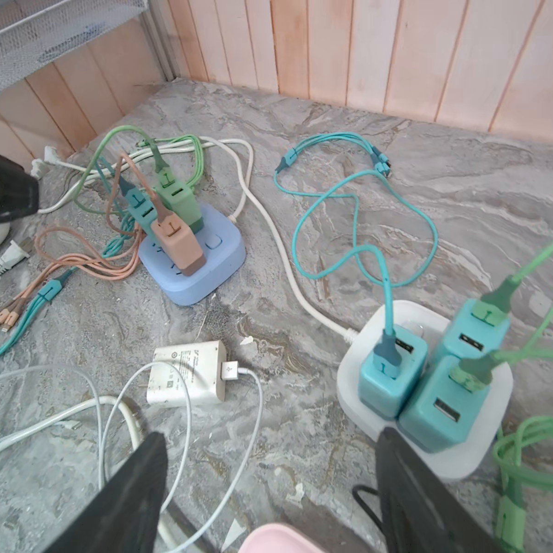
Q: Is the gripper's left side, from the camera's view, the side facing the white socket near (461, 462)?
A: No
Q: If you stood opposite the camera facing the lens, which side is the white socket near (461, 462) on, right or left?
A: Left
Q: Would a depth camera at this viewpoint give the blue socket near (189, 291) a greater depth reading than the white socket near (461, 462)?
A: Yes
